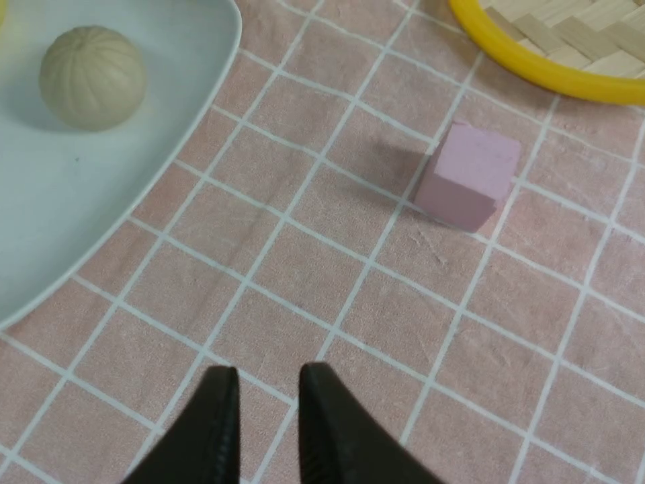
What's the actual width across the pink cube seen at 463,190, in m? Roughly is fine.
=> roughly 0.04 meters
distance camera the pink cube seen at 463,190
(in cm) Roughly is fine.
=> roughly 28 centimeters
